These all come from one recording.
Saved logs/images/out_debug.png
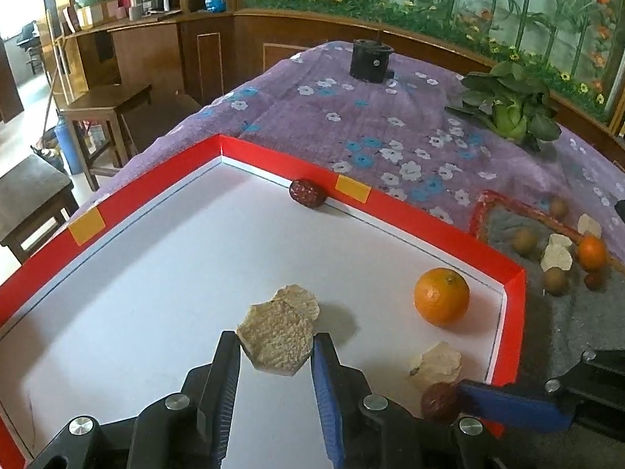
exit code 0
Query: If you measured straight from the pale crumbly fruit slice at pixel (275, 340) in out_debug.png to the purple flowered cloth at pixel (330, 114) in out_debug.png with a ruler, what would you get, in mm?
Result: Around 320 mm.
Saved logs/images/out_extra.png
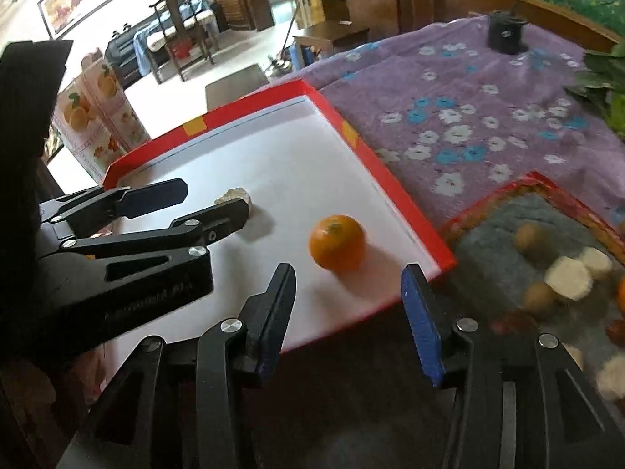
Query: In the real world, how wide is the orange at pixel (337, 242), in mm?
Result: Around 34 mm.
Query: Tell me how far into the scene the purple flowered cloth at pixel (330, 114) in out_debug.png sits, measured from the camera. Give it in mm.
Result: Around 348 mm.
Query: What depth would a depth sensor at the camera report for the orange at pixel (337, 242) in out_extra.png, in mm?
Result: Around 155 mm.
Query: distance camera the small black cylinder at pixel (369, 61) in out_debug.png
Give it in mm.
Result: Around 411 mm.
